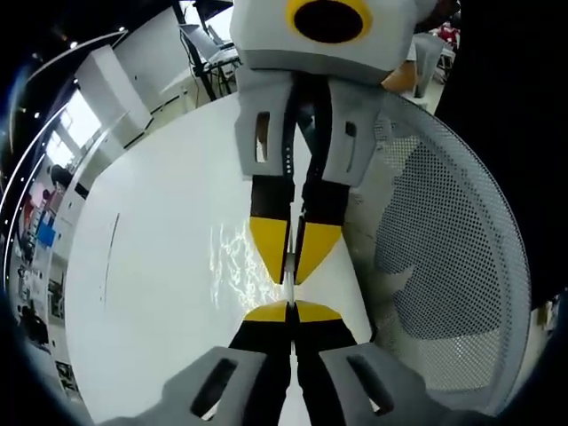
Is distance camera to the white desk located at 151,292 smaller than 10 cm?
no
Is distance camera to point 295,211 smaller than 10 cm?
no
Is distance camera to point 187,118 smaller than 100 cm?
yes
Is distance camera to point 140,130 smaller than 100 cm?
no
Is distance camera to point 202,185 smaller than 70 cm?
yes
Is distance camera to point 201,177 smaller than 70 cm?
yes
